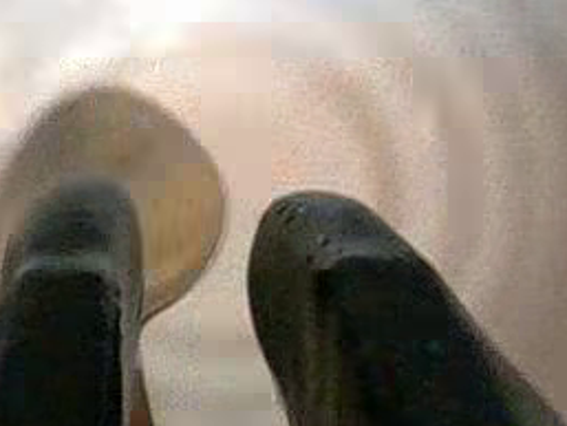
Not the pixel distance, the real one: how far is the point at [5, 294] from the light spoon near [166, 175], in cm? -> Around 10 cm, point to point.
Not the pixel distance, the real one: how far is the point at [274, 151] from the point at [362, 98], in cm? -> Around 2 cm, point to point.
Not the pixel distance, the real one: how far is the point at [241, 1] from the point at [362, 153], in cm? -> Around 4 cm, point to point.
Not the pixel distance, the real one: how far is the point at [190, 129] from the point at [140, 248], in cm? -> Around 8 cm, point to point.
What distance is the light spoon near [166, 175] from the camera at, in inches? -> Estimated at 7 in.
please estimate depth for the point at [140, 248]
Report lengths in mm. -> It's roughly 95 mm from the lens.
